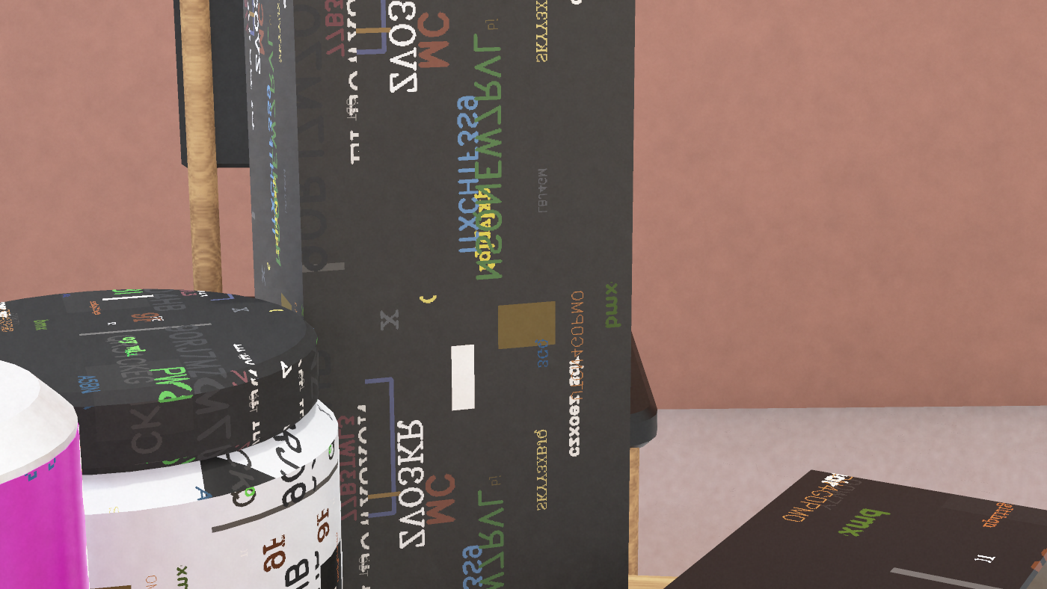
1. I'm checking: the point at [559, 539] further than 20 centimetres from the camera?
yes
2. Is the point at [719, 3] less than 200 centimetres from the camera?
no
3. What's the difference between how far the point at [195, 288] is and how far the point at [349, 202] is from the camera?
Compared with the point at [349, 202], the point at [195, 288] is farther from the lens by 133.8 centimetres.
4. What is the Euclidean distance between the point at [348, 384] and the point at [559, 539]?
The Euclidean distance from the point at [348, 384] to the point at [559, 539] measures 6.2 centimetres.
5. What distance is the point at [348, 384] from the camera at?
The distance from the camera to the point at [348, 384] is 36.3 centimetres.
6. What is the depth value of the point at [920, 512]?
From the viewpoint of this photo, the point at [920, 512] is 40.2 centimetres away.
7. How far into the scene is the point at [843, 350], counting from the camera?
The point at [843, 350] is at a depth of 287.6 centimetres.
